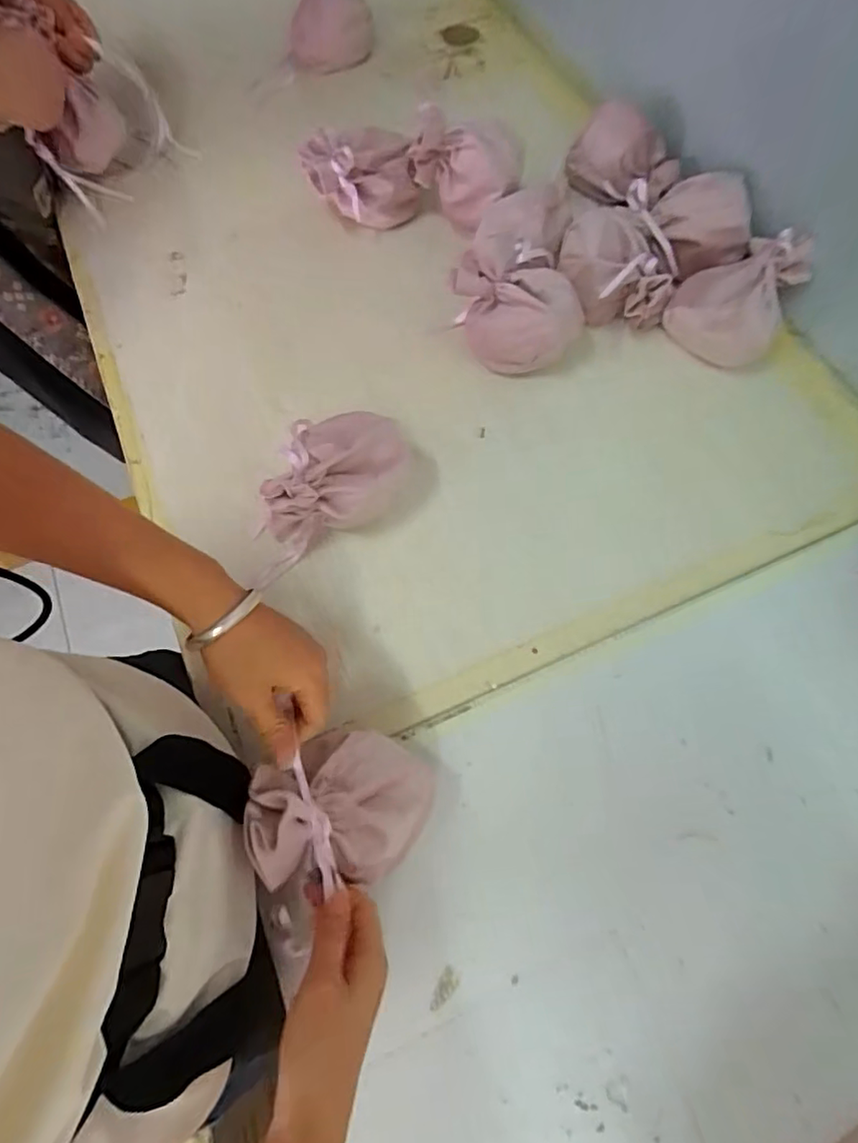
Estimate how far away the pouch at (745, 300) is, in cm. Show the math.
Edge pixels: (788, 229), (712, 366)
Physical size ≈ 15.6 cm
Size in the image = sqrt((788 - 712)^2 + (366 - 229)^2) = 157 px
Focal length ≈ 560 px
Depth = focal length * physical size / size in the image = 560 * 15.6 / 157 = 55.6 cm
